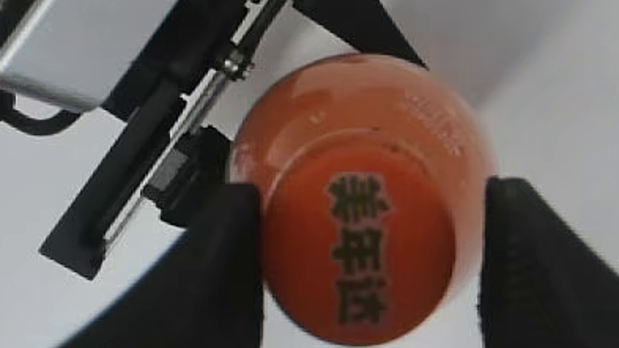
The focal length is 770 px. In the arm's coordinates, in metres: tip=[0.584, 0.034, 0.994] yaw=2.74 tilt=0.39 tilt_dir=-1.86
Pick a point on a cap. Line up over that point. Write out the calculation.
Cap: pixel (366, 251)
Spot straight below the gripper: (376, 241)
Error right in the picture ≈ -0.001 m
Error up in the picture ≈ 0.001 m
Picture right, in the arm's axes = (cos(yaw), sin(yaw)) = (cos(2.74), sin(2.74)) = (-0.920, 0.391)
Picture up, in the arm's axes = (-sin(yaw), cos(yaw)) = (-0.391, -0.920)
Move = error right × picture right + error up × picture up = -0.001 × (-0.920, 0.391) + 0.001 × (-0.391, -0.920) = (0.001, -0.001) m
Target = tip + move = (0.584, 0.034) + (0.001, -0.001) = (0.585, 0.033) m
Length of the move = √(0.001² + (-0.001)²) = 0.001 m
Already lined up (within 0.02 m)? 0.001 < 0.02, so yes
